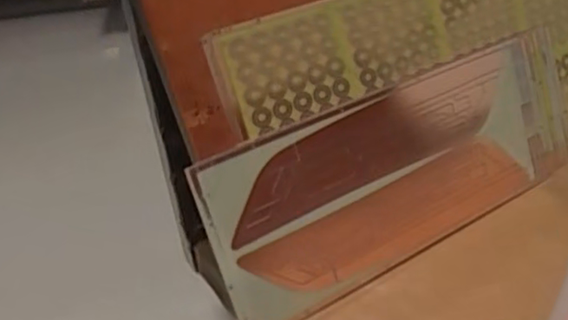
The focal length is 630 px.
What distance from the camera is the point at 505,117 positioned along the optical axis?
725 millimetres

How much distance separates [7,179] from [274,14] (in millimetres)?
1339

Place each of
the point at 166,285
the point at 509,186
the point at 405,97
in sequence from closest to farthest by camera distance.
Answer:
the point at 405,97, the point at 509,186, the point at 166,285

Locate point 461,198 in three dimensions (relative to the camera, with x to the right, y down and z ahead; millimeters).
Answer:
(206, 45, 708)

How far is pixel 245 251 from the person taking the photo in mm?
596

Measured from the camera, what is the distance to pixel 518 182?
0.742 meters

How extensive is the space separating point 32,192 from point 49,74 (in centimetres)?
32.1

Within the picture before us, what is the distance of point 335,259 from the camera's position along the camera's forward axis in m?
0.639

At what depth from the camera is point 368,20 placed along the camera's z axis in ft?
2.103

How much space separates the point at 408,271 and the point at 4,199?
133.1 cm

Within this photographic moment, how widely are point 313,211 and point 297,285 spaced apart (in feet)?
0.242

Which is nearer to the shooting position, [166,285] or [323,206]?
[323,206]

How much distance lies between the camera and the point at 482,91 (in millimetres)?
703

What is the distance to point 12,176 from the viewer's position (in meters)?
1.730

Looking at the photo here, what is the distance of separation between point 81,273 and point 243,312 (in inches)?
48.43

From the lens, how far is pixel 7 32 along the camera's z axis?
1.769 meters

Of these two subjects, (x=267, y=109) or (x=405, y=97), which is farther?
(x=405, y=97)

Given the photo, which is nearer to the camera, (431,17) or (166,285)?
(431,17)

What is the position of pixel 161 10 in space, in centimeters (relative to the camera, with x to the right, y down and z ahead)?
(-10.3, -12.8, 54.5)

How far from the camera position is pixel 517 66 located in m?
0.724

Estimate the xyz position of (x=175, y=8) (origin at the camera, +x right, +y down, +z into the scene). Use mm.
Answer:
(-93, -132, 551)

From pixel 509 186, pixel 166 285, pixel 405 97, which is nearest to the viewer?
pixel 405 97

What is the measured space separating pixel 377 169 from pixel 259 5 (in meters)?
0.207
